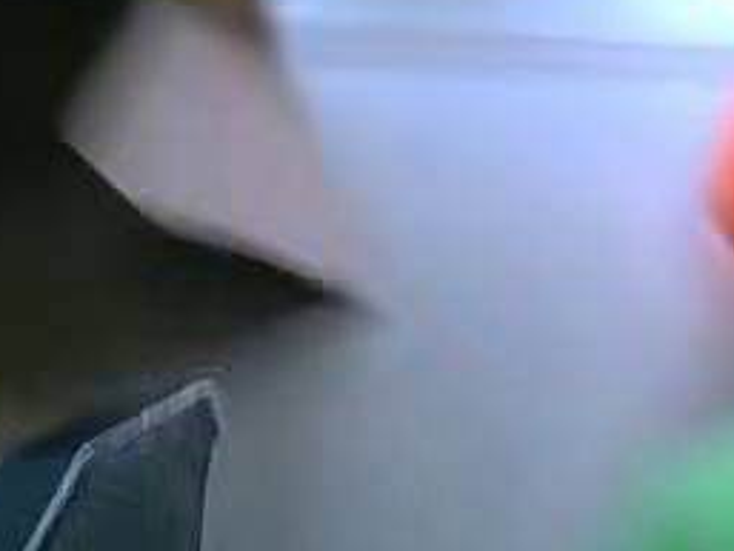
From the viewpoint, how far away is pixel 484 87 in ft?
0.95

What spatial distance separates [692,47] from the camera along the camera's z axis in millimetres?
292

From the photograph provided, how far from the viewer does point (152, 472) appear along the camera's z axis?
94 mm

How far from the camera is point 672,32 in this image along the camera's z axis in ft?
0.98

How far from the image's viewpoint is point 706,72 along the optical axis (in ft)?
0.93

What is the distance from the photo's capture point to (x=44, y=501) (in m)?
0.08

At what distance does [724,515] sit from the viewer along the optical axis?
0.15 m

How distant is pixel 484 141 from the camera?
0.27m

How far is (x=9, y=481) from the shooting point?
8.2cm
